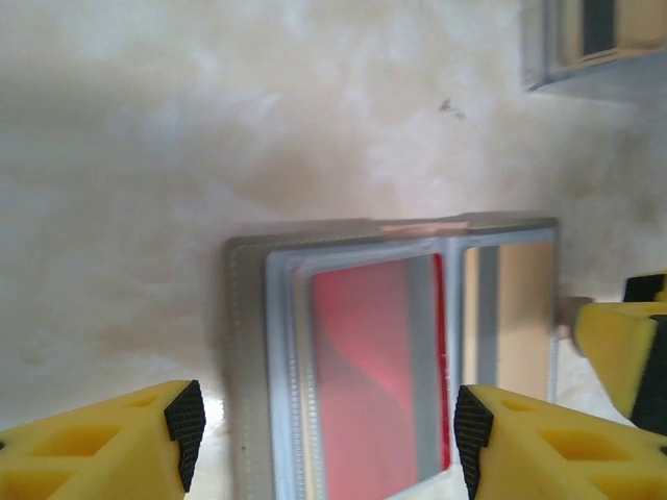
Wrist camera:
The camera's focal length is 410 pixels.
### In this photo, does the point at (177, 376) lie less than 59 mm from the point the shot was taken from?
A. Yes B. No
B.

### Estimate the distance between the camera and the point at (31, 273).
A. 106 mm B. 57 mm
A.

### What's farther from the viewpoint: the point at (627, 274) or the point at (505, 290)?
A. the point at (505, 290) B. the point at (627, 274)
B.

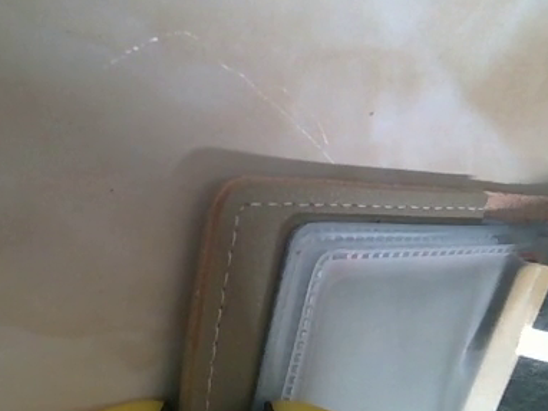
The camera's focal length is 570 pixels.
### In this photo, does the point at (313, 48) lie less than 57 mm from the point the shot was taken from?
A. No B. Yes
A.

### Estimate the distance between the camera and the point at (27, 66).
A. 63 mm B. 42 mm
A.

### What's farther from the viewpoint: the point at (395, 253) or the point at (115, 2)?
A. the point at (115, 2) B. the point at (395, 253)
B.

